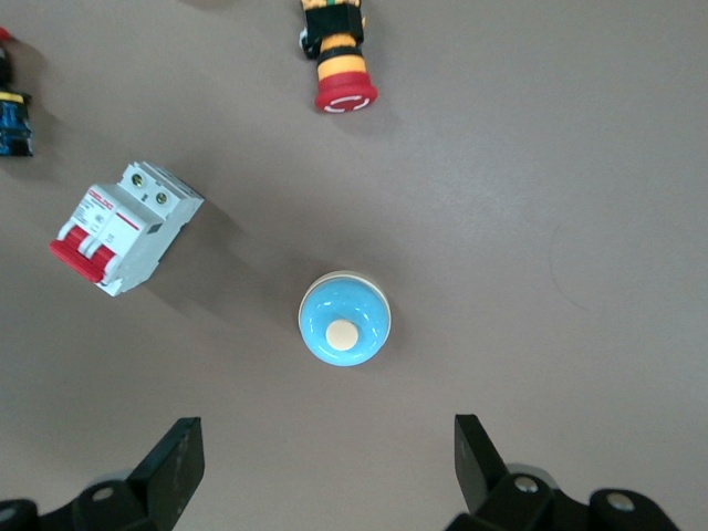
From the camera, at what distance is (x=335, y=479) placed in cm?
32.9

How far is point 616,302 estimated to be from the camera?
29.6cm

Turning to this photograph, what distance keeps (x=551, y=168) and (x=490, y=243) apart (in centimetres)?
6.2

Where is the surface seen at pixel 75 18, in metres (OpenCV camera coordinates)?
(-0.178, -0.158, 0.270)

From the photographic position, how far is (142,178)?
248 millimetres

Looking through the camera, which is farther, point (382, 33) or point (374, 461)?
point (374, 461)

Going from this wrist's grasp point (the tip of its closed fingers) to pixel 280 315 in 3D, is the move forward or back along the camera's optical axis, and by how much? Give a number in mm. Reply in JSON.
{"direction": "forward", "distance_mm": 141}

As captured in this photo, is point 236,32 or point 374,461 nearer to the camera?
point 236,32

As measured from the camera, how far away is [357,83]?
24.4 cm

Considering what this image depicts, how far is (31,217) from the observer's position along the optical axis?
295 millimetres

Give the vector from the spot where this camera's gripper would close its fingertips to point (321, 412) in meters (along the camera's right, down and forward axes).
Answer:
(-0.015, 0.048, 0.155)

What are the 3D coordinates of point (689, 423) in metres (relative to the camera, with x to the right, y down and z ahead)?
(0.245, 0.115, 0.312)

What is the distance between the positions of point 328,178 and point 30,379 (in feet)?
0.89

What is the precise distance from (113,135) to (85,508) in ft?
0.84

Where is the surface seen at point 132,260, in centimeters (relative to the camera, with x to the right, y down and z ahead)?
(-13.1, -0.4, 24.9)

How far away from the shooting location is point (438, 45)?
0.27 metres

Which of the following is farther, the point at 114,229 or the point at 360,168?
the point at 360,168

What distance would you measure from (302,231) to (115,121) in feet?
0.47

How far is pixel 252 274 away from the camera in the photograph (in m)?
0.30

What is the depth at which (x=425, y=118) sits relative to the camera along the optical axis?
277 mm

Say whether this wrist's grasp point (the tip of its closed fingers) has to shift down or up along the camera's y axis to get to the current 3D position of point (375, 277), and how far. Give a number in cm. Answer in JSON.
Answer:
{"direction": "up", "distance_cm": 5.3}

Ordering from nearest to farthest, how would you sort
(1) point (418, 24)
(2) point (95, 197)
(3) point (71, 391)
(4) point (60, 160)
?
(2) point (95, 197), (1) point (418, 24), (4) point (60, 160), (3) point (71, 391)

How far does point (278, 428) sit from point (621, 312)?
10.31 inches

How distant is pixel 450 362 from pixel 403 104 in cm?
18.1

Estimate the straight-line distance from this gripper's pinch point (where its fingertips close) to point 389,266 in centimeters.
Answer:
15.0

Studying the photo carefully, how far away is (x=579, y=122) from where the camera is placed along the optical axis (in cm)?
27.5

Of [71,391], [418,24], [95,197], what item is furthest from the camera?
[71,391]
